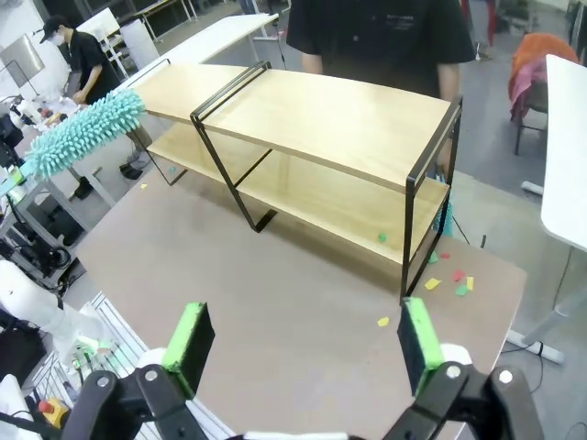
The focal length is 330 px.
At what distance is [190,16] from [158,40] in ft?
2.590

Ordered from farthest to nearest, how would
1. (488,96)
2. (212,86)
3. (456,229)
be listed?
1. (488,96)
2. (456,229)
3. (212,86)

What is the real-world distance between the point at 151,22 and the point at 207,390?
6321 millimetres

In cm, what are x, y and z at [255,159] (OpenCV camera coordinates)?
(-8.7, -15.6, 74.8)

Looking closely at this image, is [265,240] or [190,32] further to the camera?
[190,32]

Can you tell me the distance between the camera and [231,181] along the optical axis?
0.691 metres

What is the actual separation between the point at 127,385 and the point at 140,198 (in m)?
1.067

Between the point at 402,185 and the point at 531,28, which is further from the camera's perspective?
the point at 531,28

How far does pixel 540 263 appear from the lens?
1.360 meters

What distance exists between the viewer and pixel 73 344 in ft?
2.644

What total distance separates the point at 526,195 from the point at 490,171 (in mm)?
286

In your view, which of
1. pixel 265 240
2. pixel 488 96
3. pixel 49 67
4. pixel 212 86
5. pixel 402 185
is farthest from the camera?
pixel 49 67

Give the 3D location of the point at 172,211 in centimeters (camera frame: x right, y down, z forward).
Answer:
(-36.4, -5.0, 95.9)

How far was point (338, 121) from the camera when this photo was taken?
0.471m

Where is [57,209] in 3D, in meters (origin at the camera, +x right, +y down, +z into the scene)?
(-2.016, -0.157, 2.331)

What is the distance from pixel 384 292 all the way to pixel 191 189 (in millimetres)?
660

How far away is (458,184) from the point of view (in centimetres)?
180.4

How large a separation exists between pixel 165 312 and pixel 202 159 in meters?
0.389

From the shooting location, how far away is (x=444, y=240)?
684 millimetres

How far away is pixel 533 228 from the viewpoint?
58.51 inches

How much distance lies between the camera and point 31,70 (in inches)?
163.96

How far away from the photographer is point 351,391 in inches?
21.66
